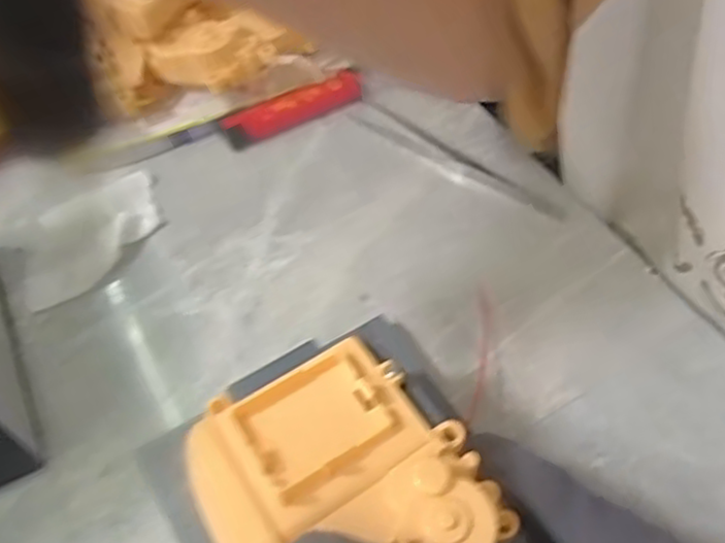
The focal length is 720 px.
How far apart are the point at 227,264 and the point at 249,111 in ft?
0.316

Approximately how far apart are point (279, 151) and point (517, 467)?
228mm

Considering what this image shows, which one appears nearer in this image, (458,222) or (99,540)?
(99,540)

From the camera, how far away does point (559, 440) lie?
27.8 centimetres

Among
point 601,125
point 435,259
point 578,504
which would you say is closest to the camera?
point 578,504

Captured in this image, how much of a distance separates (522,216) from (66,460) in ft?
0.732

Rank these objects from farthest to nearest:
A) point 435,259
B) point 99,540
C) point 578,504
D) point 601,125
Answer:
point 435,259 → point 601,125 → point 99,540 → point 578,504

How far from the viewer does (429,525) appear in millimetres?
198

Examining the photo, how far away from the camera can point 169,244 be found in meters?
0.357

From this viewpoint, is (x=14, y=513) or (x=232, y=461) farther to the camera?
(x=14, y=513)

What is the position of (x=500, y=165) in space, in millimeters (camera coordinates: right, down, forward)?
(73, -56, 372)

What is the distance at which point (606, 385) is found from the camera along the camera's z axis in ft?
0.952

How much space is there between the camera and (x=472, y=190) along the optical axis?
0.363 m

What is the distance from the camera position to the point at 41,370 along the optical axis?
0.321 meters

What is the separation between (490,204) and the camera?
0.356 metres

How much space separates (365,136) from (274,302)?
0.382ft

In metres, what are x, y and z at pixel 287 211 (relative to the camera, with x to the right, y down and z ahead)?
(-0.036, -0.030, 0.365)

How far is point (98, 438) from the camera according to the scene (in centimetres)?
29.9

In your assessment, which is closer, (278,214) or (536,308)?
(536,308)

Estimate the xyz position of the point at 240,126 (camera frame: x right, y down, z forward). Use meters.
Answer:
(-0.063, -0.078, 0.396)

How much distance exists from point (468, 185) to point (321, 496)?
197 millimetres

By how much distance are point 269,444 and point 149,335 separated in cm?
12.3

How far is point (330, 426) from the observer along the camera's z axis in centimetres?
22.9
